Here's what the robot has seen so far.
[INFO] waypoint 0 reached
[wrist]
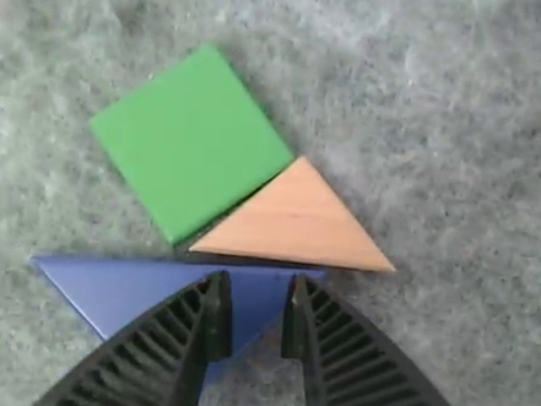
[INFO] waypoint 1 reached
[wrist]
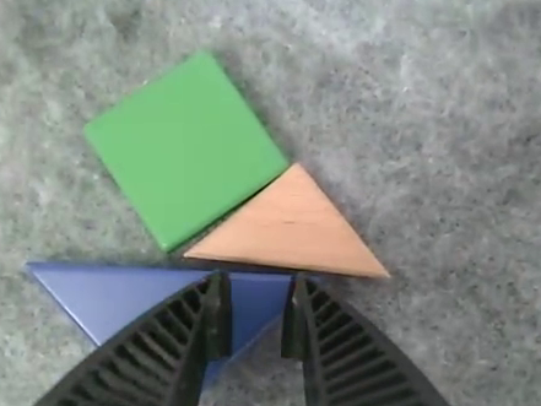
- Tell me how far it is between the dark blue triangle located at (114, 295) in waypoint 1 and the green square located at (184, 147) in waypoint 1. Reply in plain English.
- 3.8 centimetres
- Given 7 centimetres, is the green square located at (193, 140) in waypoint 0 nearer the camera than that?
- no
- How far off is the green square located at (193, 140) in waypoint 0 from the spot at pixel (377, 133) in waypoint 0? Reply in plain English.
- Looks like 4.7 centimetres.
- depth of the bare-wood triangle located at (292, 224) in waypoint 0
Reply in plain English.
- 13.0 centimetres from the camera.
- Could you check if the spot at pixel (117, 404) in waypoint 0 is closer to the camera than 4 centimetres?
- no
